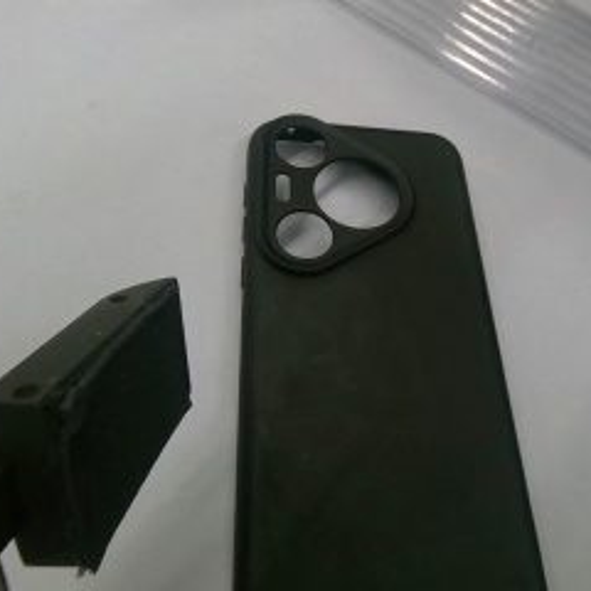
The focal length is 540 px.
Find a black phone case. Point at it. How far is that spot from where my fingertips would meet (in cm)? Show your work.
Where the fingertips would meet: pixel (414, 305), depth ≈ 11.2 cm
Black phone case: pixel (382, 501), depth ≈ 13.6 cm
Forward = object depth - fingertip depth = 13.6 - 11.2 = 2.4 cm
Right of the fingertips ≈ -0.6 cm
Down from the fingertips ≈ 5.0 cm
Total distance = √(forward² + right² + down²) = √(2.4² + (-0.6)² + 5.0²) = 5.6 cm
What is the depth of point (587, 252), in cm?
20.0
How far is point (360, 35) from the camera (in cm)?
23.2
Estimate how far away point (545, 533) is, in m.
0.149
